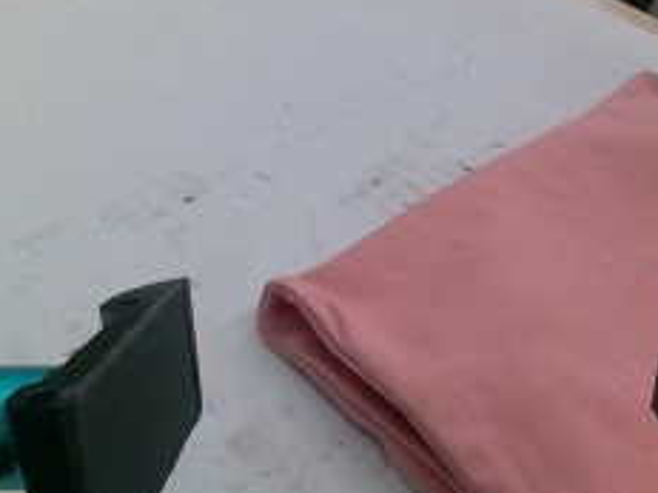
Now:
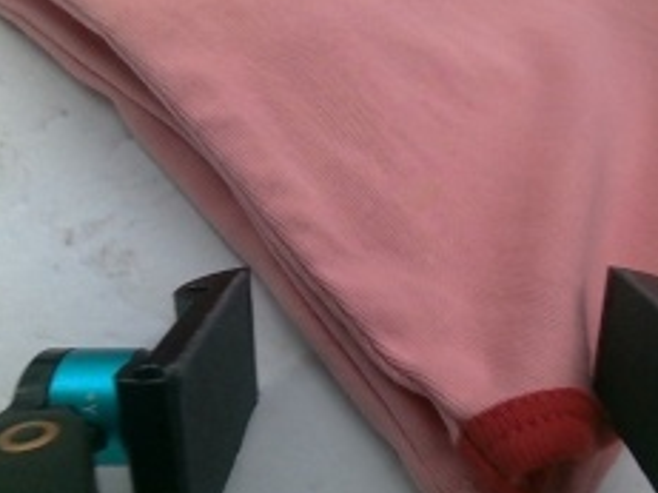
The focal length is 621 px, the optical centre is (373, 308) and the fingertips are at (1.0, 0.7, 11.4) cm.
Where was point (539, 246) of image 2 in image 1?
out of view
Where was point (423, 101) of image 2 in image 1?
[613, 447]
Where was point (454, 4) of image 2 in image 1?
[622, 350]
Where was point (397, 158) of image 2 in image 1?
out of view
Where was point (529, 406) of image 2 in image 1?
out of view
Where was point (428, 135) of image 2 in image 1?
[627, 477]
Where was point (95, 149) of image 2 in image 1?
[367, 479]
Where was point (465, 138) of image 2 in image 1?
[654, 479]
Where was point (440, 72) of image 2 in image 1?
[619, 418]
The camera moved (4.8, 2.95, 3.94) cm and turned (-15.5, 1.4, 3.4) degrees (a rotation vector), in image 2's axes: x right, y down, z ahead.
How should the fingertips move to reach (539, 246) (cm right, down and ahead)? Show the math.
Match in image 1: out of view, so can't triangulate
Depth ≈ 10.6 cm
Right of the camera = (x − centre x) × depth / focal length = (539 − 373) × 10.6 / 621 = 2.8 cm
Down from the camera = (y − centre y) × depth / focal length = (246 − 308) × 10.6 / 621 = -1.1 cm
From the fingertips = (right, down, depth) − fingertips = (2.8, -1.1, 10.6) − (1.0, 0.7, 11.4) = (1.8, -1.8, -0.8) cm
Between the fingers? no
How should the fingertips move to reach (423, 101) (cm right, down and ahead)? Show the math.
Match in image 1: (613, 447)
Lens distortion: small
With the camera's turn undone = (613, 447) rotated by (15.5, -1.4, -3.4) degrees = (594, 263)
Parallax in x = 594 − 423 = 171 px
Pixels from centre = 594 − 373 = 221 px
Depth = (focal length × move right − pixels from centre × move ahead) / parallax = (621 × 4.8 − 221 × 3.94) / 171 = (2980.8 − 870.74) / 171 = 2110.06 / 171 = 12.3 cm
Right of the camera = (x − centre x) × depth / focal length = (423 − 373) × 12.3 / 621 = 1.0 cm
Down from the camera = (y − centre y) × depth / focal length = (101 − 308) × 12.3 / 621 = -4.1 cm
From the fingertips = (right, down, depth) − fingertips = (1.0, -4.1, 12.3) − (1.0, 0.7, 11.4) = (0.0, -4.8, 0.9) cm
Between the fingers? no
